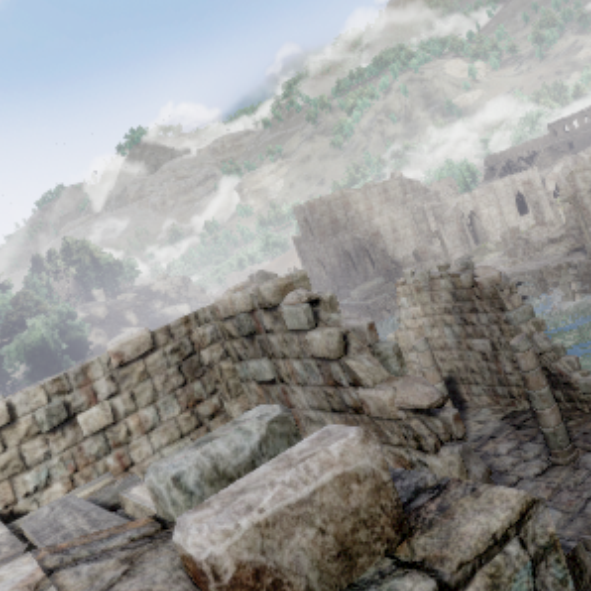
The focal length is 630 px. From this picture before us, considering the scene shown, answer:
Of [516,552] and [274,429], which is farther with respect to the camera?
[274,429]

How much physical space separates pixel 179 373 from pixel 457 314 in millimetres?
11806

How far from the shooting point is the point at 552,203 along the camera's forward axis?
196 feet

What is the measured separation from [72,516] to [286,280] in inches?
188

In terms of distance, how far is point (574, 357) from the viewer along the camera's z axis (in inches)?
726

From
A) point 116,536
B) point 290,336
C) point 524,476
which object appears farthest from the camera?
point 524,476

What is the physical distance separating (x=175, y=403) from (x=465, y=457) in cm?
563

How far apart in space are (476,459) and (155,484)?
678 cm

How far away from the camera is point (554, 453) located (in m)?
16.2

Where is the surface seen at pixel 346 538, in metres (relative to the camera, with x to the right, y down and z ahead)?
(0.14, 0.68, 1.82)

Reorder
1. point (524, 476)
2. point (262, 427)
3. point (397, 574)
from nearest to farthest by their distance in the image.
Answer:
1. point (397, 574)
2. point (262, 427)
3. point (524, 476)

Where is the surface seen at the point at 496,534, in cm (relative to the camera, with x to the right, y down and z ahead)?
(56, 66, 180)

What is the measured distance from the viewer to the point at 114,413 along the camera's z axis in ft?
36.5

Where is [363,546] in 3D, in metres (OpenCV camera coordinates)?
(0.19, 0.71, 1.84)

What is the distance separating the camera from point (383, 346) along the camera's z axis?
8.90 m

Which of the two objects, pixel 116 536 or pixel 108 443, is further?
pixel 108 443

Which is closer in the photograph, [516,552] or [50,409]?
[516,552]

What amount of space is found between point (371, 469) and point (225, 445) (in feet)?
2.02

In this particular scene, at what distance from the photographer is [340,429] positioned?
77.7 inches

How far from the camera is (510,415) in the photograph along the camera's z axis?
19.9 m

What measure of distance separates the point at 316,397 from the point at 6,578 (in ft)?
26.7

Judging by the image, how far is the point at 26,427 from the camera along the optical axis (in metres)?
10.4

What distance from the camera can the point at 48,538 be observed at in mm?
6012
